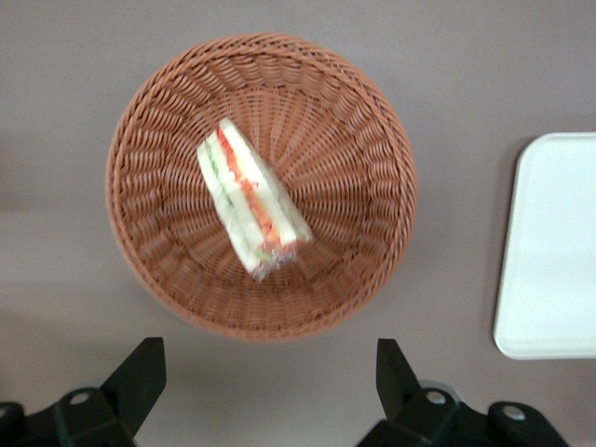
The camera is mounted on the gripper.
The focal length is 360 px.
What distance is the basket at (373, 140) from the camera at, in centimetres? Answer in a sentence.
In this image, the depth of the basket at (373, 140) is roughly 34.5 centimetres.

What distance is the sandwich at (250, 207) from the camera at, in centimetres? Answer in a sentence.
In this image, the depth of the sandwich at (250, 207) is roughly 29.0 centimetres.

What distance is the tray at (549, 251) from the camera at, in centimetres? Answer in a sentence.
In this image, the depth of the tray at (549, 251) is roughly 41.1 centimetres.

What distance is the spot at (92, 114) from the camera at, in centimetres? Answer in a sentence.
In this image, the depth of the spot at (92, 114) is roughly 37.0 centimetres.

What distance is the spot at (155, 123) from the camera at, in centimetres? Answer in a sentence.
In this image, the depth of the spot at (155, 123) is roughly 33.8 centimetres.

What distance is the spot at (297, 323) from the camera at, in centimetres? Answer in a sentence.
In this image, the depth of the spot at (297, 323) is roughly 38.2 centimetres.

